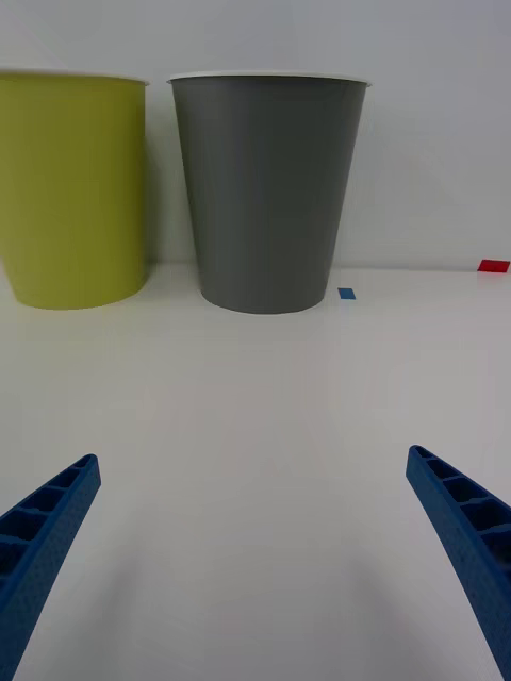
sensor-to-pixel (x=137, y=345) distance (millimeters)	397
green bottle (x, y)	no green bottle in this image
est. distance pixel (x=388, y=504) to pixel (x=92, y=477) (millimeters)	168
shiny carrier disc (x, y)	not in this picture
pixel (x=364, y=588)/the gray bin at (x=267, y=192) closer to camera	pixel (x=364, y=588)
